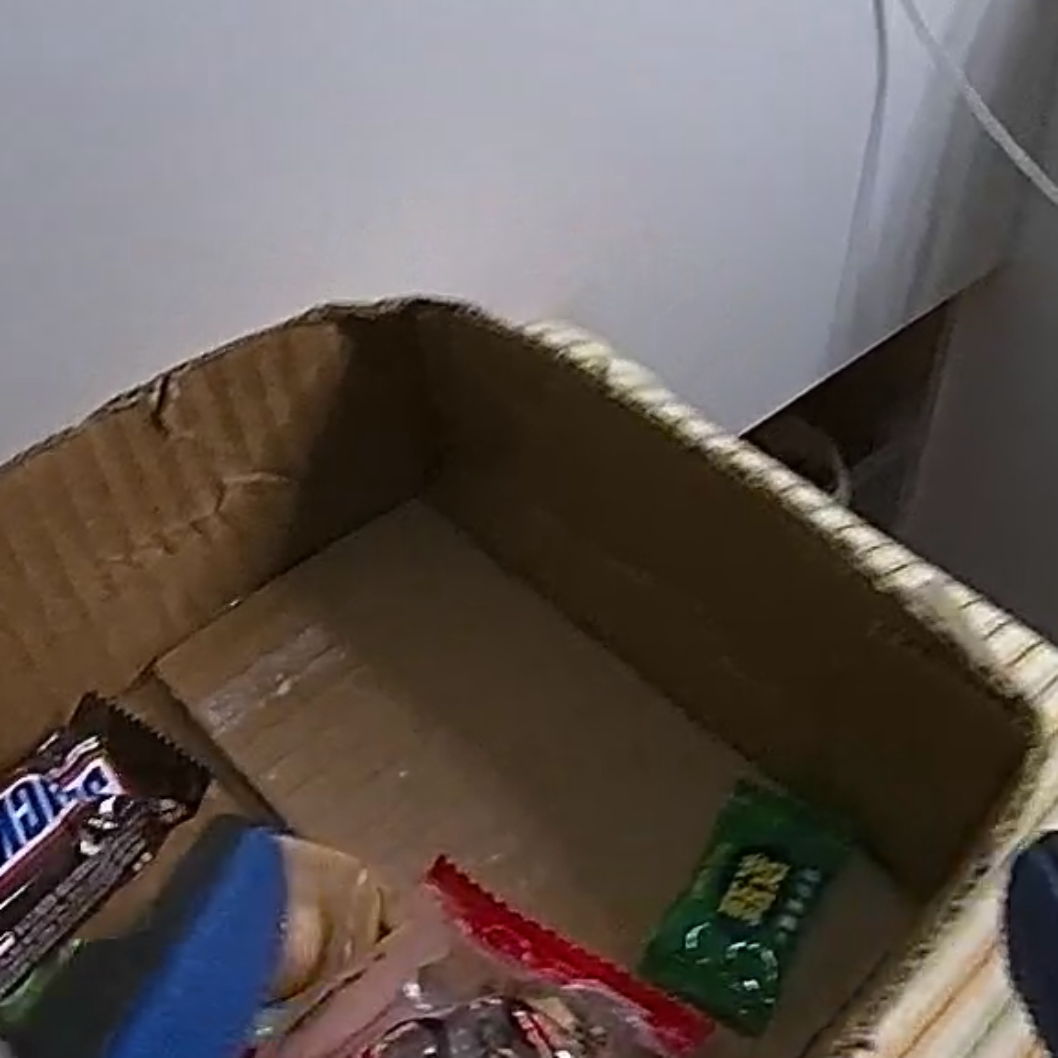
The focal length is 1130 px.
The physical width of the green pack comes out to 22 mm.
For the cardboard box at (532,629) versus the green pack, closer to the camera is the green pack.
